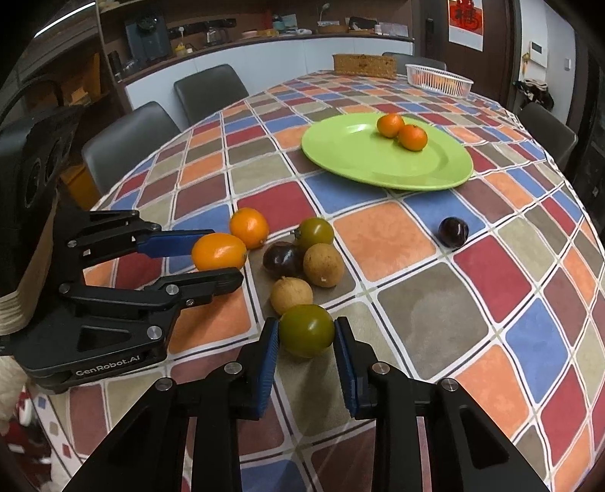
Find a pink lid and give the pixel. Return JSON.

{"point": null}

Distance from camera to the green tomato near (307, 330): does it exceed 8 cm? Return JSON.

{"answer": true}

